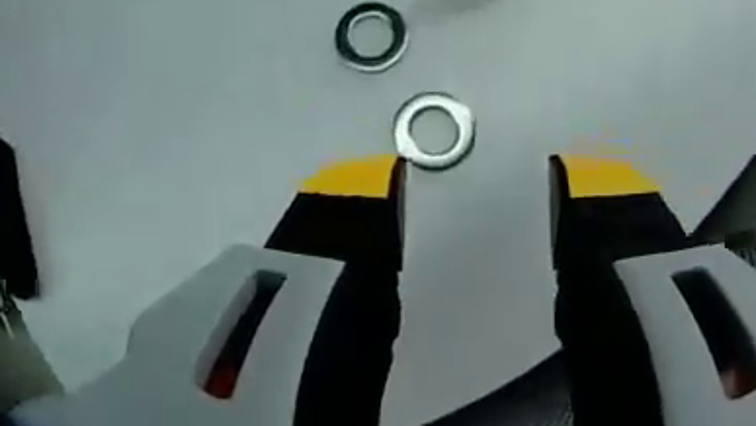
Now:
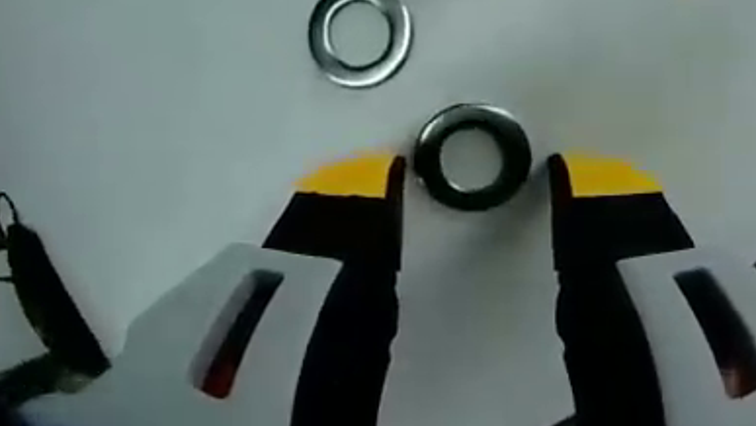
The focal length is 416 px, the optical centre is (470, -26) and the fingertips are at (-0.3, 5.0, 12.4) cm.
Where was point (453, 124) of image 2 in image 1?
[425, 106]
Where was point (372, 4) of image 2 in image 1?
[384, 20]
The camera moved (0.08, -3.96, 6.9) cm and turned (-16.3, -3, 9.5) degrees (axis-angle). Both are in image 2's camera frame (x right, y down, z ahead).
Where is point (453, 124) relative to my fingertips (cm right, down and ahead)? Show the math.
Same point in image 1: (425, 106)
Lens distortion: small
With the camera's turn undone = (425, 106) rotated by (16.3, 3, -9.5) degrees = (460, -13)
Shift in y = -13 - 124 = -137 px
Pixels from centre = -13 - (-26) = 13 px
Depth = (focal length * move down - pixels from centre * move ahead) / shift = (416 * (-3.96) - 13 * 6.9) / (-137) = (-1647.36 - 89.7) / (-137) = -1737.06 / (-137) = 12.7 cm
Right of the camera ≈ -0.5 cm
Down from the camera ≈ 4.8 cm
Offset = (right, down, depth) - fingertips = (-0.5, 4.8, 12.7) - (-0.3, 5.0, 12.4) = (-0.2, -0.2, 0.3) cm
Between the fingers? yes
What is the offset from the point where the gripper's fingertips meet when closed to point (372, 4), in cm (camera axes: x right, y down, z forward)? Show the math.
Same point in image 1: (384, 20)
Lens distortion: small
With the camera's turn undone = (384, 20) rotated by (16.3, 3, -9.5) degrees = (405, -87)
Shift in y = -87 - 4 = -91 px
Pixels from centre = -87 - (-26) = -61 px
Depth = (focal length * move down - pixels from centre * move ahead) / shift = (416 * (-3.96) - (-61) * 6.9) / (-91) = (-1647.36 - (-420.9)) / (-91) = -1226.46 / (-91) = 13.5 cm
Right of the camera = (x - centre x) * depth / focal length = (372 - 470) * 13.5 / 416 = -3.2 cm
Down from the camera = (y - centre y) * depth / focal length = (4 - (-26)) * 13.5 / 416 = 1.0 cm
Offset = (right, down, depth) - fingertips = (-3.2, 1.0, 13.5) - (-0.3, 5.0, 12.4) = (-2.9, -4.0, 1.1) cm
Between the fingers? no
